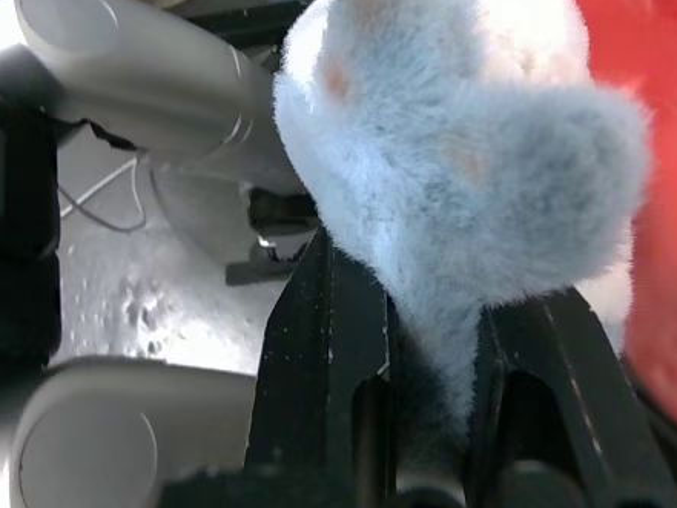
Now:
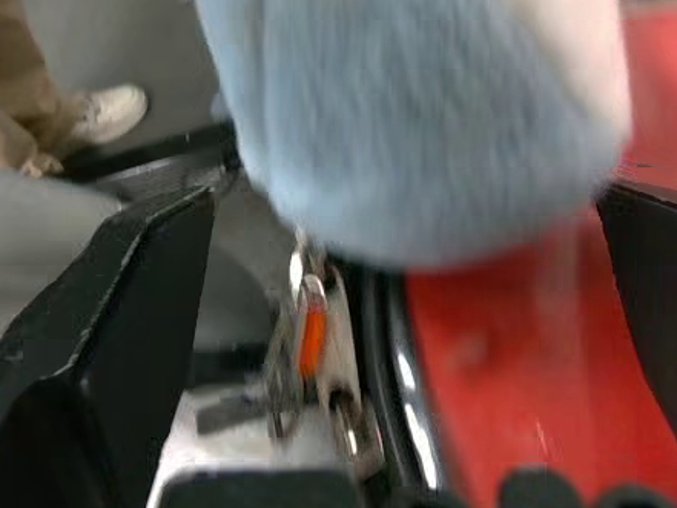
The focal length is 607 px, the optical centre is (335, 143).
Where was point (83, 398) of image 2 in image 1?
on the gripper
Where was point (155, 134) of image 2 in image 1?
[212, 7]
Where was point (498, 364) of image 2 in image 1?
hidden
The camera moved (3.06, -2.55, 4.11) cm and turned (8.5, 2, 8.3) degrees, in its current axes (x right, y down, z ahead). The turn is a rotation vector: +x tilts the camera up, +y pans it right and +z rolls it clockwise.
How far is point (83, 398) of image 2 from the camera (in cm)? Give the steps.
In image 1: it moves with the camera, so can't triangulate
Estimated depth ≈ 6.0 cm
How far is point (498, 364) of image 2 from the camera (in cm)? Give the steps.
In image 1: hidden, so can't triangulate
Estimated depth ≈ 10.1 cm
